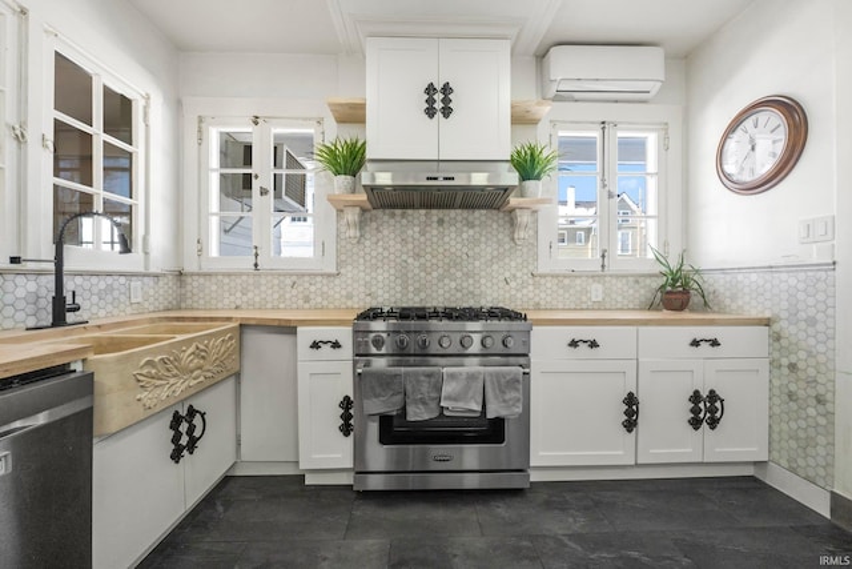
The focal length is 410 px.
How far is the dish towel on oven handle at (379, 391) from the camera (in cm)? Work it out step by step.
Edges: (382, 368), (382, 414)
True size ≈ 23.5 cm
Apparent size = 414 - 368 = 46 px
Depth = focal length · true size / apparent size = 410 · 23.5 / 46 = 209.5 cm
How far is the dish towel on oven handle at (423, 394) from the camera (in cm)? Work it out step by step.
Edges: (422, 367), (422, 421)
True size ≈ 26.9 cm
Apparent size = 421 - 367 = 54 px
Depth = focal length · true size / apparent size = 410 · 26.9 / 54 = 204.2 cm
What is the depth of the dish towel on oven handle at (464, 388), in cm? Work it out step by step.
Edges: (461, 367), (461, 416)
True size ≈ 24.6 cm
Apparent size = 416 - 367 = 49 px
Depth = focal length · true size / apparent size = 410 · 24.6 / 49 = 205.8 cm
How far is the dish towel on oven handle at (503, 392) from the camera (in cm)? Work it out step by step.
Edges: (504, 366), (504, 418)
True size ≈ 26.4 cm
Apparent size = 418 - 366 = 52 px
Depth = focal length · true size / apparent size = 410 · 26.4 / 52 = 208.2 cm
